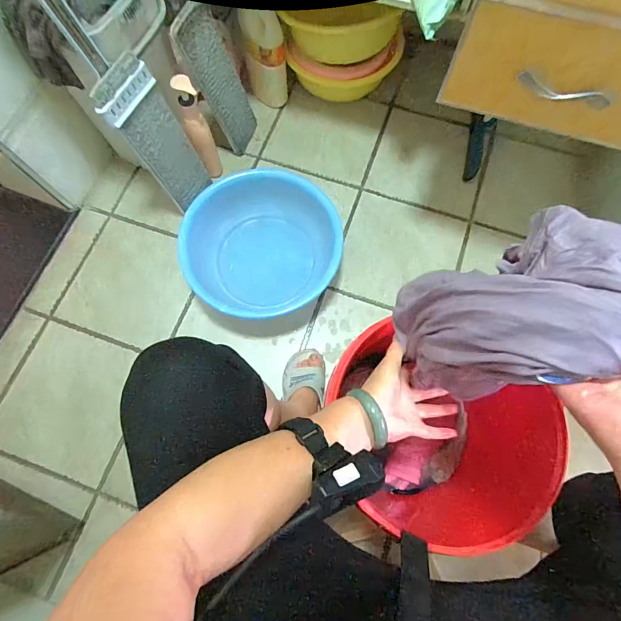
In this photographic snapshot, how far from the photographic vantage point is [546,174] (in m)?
0.937

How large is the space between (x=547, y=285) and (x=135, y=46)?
2.574ft

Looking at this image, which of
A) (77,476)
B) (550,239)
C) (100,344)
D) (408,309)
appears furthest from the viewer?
(100,344)

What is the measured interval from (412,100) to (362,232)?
0.434m

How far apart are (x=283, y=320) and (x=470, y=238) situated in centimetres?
54.0

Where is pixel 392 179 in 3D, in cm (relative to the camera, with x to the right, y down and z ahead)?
(22.5, -35.9, 96.8)

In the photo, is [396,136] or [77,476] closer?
[77,476]

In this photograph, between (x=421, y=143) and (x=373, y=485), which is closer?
(x=373, y=485)

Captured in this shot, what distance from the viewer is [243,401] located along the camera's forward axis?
44.1 centimetres

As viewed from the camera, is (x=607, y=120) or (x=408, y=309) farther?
(x=607, y=120)

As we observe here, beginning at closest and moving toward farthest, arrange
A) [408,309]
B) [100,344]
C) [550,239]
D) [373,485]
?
[550,239]
[373,485]
[408,309]
[100,344]

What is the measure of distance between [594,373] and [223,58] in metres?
0.969

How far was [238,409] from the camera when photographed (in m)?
0.434

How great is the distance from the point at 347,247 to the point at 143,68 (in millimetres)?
559

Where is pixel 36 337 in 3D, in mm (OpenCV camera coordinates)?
(-635, 63, 819)

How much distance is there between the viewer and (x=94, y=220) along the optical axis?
96.7 cm

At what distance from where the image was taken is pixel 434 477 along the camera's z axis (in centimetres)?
65.6

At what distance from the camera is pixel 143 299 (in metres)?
0.886

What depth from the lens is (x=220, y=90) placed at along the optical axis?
0.853 metres

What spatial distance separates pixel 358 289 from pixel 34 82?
85.6 centimetres

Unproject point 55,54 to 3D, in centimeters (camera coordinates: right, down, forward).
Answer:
(-47.4, -47.5, 65.8)

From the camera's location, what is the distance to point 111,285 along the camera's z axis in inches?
34.68

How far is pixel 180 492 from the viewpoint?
0.892ft
